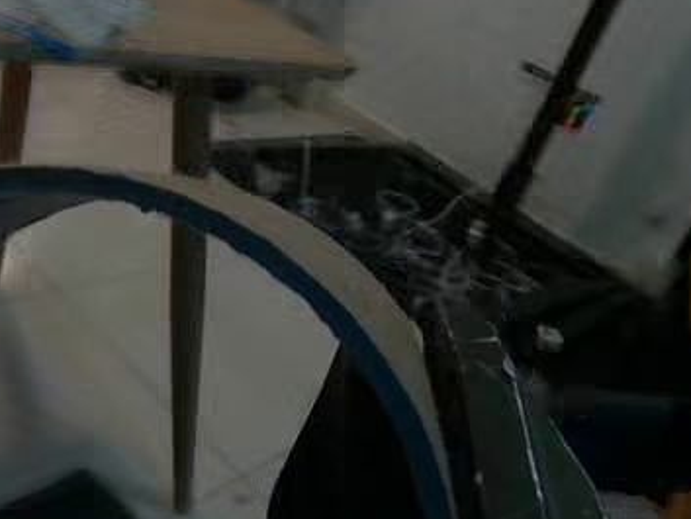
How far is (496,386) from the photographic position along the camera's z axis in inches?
3.03

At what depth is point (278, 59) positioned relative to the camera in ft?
2.733

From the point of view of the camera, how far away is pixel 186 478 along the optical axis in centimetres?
115.4

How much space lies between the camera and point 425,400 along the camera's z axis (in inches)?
2.89

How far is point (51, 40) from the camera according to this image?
64.6cm

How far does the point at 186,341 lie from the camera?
3.403 ft

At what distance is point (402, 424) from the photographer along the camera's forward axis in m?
0.071

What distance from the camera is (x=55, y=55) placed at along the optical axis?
64.5 centimetres

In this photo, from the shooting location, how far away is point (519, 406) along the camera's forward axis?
0.075 meters
